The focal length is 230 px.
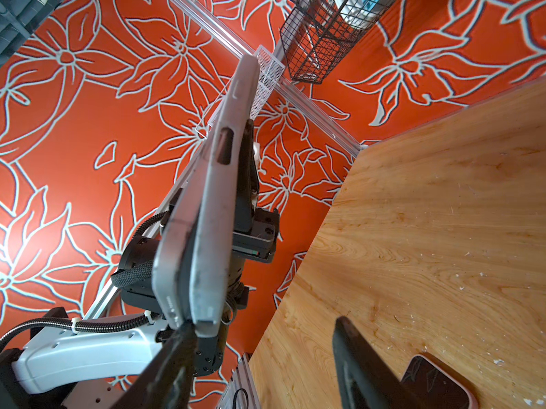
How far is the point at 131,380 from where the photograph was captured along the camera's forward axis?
22.29 inches

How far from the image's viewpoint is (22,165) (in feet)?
1.829

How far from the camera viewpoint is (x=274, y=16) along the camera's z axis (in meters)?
0.569

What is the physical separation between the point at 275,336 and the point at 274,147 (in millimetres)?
525

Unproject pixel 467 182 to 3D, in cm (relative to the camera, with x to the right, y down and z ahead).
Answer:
(31.7, -3.4, 38.3)

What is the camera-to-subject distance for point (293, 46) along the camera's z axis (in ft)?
1.960

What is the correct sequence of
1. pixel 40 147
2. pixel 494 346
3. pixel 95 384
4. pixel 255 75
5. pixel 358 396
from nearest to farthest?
pixel 358 396 < pixel 255 75 < pixel 494 346 < pixel 95 384 < pixel 40 147

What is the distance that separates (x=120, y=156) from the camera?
62.4 cm

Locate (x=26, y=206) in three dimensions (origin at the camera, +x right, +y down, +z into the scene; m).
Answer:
(-0.621, 0.005, 0.559)

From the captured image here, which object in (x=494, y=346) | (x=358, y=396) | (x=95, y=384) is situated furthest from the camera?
(x=95, y=384)

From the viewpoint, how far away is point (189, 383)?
84 mm

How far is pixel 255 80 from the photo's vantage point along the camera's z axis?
0.120m

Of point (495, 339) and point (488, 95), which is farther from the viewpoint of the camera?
point (488, 95)

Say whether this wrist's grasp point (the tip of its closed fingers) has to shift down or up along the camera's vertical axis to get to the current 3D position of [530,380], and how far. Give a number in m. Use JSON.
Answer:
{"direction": "down", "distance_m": 0.103}

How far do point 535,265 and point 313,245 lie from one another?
482 mm

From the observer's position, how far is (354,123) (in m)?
0.747

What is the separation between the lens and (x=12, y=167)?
552 millimetres

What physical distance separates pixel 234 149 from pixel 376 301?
16.23 inches

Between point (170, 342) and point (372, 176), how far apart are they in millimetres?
651

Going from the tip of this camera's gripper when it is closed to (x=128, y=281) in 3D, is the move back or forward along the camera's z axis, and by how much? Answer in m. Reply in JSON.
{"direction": "forward", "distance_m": 0.134}

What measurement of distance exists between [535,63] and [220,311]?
1.975ft

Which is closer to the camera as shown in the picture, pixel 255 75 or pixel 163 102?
pixel 255 75

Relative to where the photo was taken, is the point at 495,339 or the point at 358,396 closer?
the point at 358,396

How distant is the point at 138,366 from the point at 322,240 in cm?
51.7

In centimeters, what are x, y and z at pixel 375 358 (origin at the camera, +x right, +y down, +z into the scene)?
(3.1, 4.4, 7.3)

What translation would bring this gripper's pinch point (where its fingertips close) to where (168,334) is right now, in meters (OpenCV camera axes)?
(-0.113, 0.087, 0.160)

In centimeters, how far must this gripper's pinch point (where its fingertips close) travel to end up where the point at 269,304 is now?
69.0
